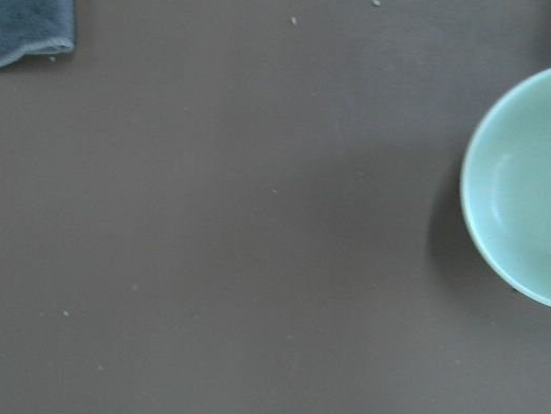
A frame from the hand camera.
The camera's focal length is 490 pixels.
The point at <67, 341> sits 353 mm from the camera.
In this image, the depth of the point at <372, 218> is roughly 324 mm.
The distance from the point at <61, 171> to the point at <472, 167> is 281 mm.
The z-distance from the camera to the point at <458, 367> is 307 mm.
The distance separating the point at <279, 275> and the point at <354, 27> is roughly 177 mm.
The range from the camera to the point at <472, 167> is 265 mm.
The distance between the lens and the point at <354, 27> is 336 mm.
The direct distance between the point at <372, 218> and the point at <67, 341> works out to 233 mm.
